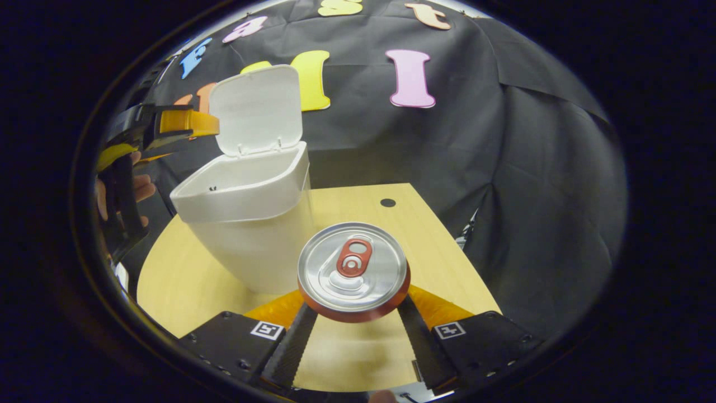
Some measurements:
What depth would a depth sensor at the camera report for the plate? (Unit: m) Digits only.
no plate visible

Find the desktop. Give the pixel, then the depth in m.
x=436, y=246, 0.437 m

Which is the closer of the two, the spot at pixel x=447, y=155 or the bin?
bin

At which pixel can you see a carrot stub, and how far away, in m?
no carrot stub in this image

